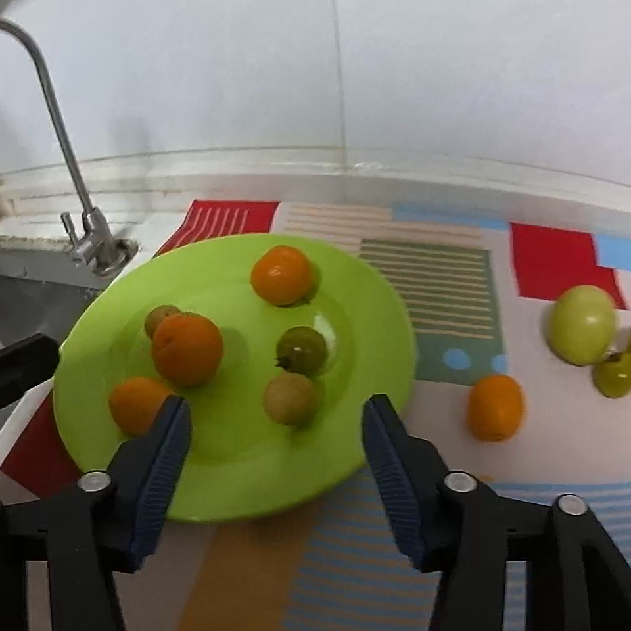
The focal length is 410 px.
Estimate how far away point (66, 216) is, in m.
0.312
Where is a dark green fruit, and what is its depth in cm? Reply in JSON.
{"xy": [301, 348], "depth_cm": 21.5}
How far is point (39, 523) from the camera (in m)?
0.064
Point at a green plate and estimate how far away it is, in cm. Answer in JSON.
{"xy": [246, 463], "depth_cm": 18.2}
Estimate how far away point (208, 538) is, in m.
0.162
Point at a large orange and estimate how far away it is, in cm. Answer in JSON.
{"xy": [188, 342], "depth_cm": 21.4}
